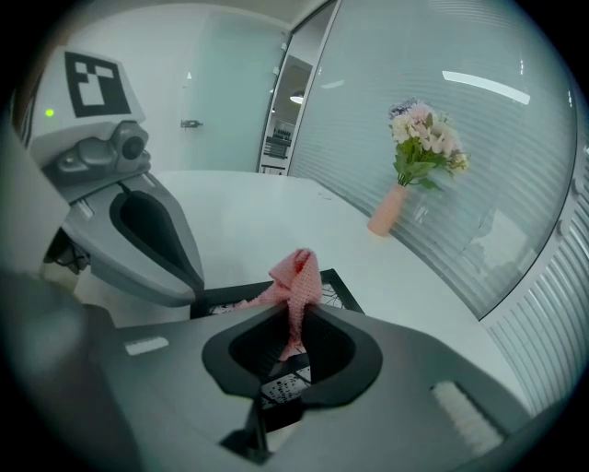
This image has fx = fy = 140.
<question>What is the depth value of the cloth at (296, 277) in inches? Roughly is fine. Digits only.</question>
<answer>4</answer>
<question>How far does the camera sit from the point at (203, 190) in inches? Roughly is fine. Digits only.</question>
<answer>11</answer>
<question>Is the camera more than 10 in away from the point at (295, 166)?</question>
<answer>yes</answer>
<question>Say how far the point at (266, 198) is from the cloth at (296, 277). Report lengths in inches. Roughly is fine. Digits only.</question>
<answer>10</answer>
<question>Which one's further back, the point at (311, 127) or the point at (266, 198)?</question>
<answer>point at (311, 127)</answer>
